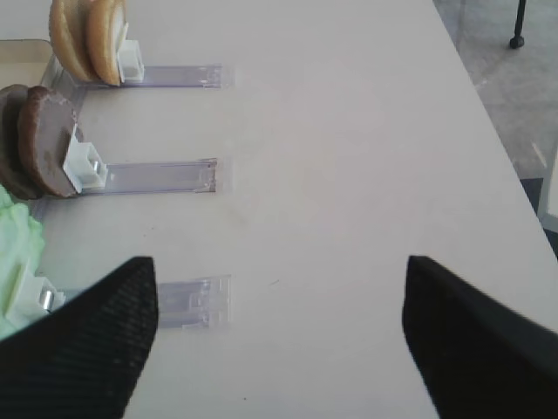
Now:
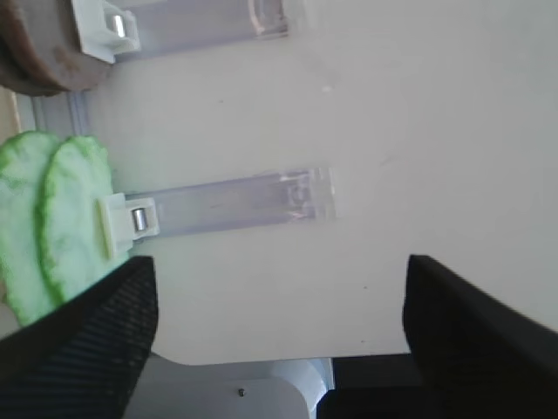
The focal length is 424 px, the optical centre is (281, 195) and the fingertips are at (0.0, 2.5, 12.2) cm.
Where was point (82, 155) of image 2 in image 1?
[27, 221]
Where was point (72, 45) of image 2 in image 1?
[58, 160]
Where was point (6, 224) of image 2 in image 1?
out of view
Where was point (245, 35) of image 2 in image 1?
[185, 188]
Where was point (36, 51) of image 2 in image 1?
[35, 142]
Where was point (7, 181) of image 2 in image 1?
out of view
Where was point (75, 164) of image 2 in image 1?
[20, 220]
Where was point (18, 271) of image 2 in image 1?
out of view
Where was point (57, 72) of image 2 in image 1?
[41, 164]
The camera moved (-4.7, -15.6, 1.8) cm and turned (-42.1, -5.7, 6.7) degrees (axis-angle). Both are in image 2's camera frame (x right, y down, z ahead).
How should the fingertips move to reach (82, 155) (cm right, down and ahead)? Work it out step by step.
In image 1: (27, 221)
Lens distortion: small
Corrected for the turn = (27, 221) rotated by (42.1, 5.7, -6.7) degrees = (17, -95)
Disparity in y = -95 − 155 = -250 px
Pixels from centre = -95 − 195 = -290 px
Depth = (focal length × move down − pixels from centre × move ahead) / disparity = (424 × (-15.6) − (-290) × 1.8) / (-250) = (-6614.4 − (-522)) / (-250) = -6092.4 / (-250) = 24.4 cm
Right of the camera ≈ -11.3 cm
Down from the camera ≈ -2.3 cm
Offset = (right, down, depth) − fingertips = (-11.3, -2.3, 24.4) − (0.0, 2.5, 12.2) = (-11.3, -4.8, 12.2) cm
If I closed now, would that point be between the fingertips? no
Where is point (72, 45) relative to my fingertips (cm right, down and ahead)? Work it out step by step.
In image 1: (58, 160)
Lens distortion: small
Corrected for the turn = (58, 160) rotated by (42.1, 5.7, -6.7) degrees = (9, -198)
Disparity in y = -198 − 45 = -243 px
Pixels from centre = -198 − 195 = -393 px
Depth = (focal length × move down − pixels from centre × move ahead) / disparity = (424 × (-15.6) − (-393) × 1.8) / (-243) = (-6614.4 − (-707.4)) / (-243) = -5907 / (-243) = 24.3 cm
Right of the camera ≈ -11.8 cm
Down from the camera ≈ -8.5 cm
Offset = (right, down, depth) − fingertips = (-11.8, -8.5, 24.3) − (0.0, 2.5, 12.2) = (-11.8, -11.0, 12.1) cm
If I closed now, would that point be between the fingertips? no
